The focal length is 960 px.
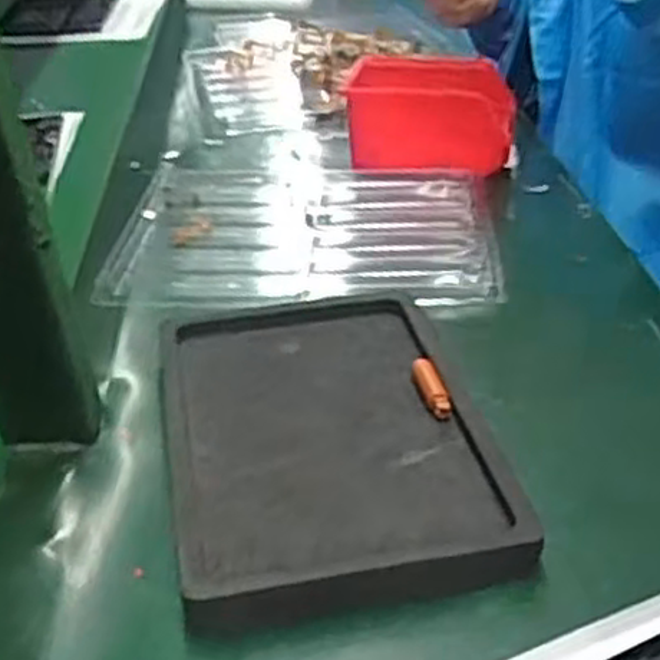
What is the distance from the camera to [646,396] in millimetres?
528

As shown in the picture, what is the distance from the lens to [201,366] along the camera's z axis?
0.564m

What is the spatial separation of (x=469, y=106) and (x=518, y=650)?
1.729 feet

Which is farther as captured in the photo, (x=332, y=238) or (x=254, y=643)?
(x=332, y=238)

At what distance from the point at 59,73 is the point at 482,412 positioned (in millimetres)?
939

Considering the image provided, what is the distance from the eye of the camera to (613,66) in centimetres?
89.4

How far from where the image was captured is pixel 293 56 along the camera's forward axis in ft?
3.535

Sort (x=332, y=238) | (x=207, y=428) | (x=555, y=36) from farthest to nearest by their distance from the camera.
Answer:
(x=555, y=36), (x=332, y=238), (x=207, y=428)

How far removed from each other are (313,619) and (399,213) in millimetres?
441

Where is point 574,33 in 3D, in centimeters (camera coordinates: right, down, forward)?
(21.8, -25.8, 89.1)

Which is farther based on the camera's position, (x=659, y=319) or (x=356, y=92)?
(x=356, y=92)

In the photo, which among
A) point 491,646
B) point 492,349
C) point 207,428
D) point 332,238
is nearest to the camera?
point 491,646

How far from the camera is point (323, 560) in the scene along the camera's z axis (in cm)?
40.7

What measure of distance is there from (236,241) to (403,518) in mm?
360

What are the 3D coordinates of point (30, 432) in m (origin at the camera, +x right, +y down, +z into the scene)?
(-0.152, 0.053, 0.498)

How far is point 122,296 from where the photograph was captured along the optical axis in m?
0.659

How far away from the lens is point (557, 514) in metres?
0.440

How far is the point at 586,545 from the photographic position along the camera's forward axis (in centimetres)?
42.1

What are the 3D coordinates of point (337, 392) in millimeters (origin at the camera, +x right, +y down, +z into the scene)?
(5, 35, 538)

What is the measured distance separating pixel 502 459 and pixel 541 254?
24.8cm

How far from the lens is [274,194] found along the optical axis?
2.683 feet

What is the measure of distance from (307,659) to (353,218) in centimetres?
44.7

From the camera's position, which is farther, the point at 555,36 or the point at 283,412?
the point at 555,36
